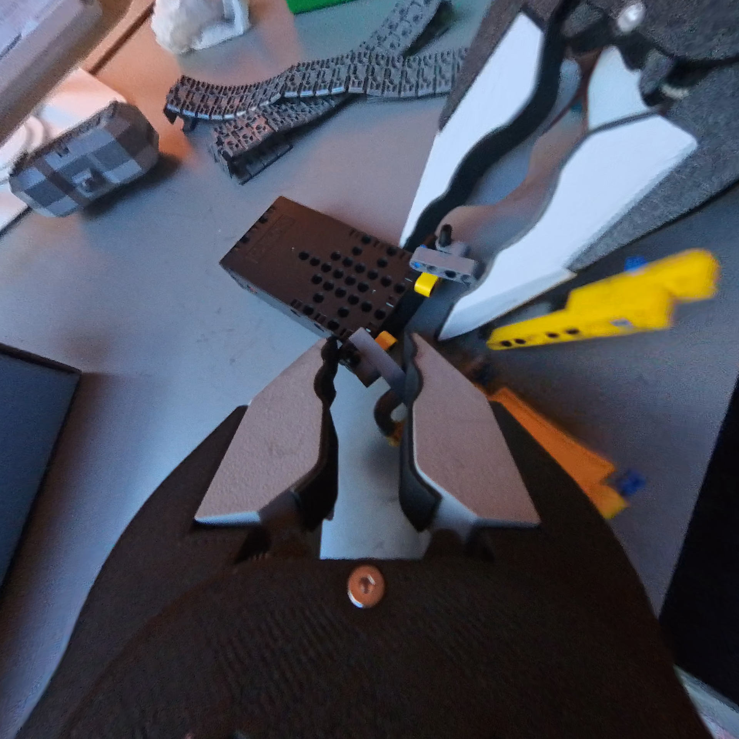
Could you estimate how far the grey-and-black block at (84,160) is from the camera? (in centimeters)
22.1 cm
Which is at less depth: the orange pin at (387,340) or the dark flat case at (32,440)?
the orange pin
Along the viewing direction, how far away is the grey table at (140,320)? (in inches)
8.3 in
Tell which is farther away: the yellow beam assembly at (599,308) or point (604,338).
point (604,338)
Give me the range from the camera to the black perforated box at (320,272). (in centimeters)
16.1 cm
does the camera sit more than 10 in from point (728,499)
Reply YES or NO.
NO
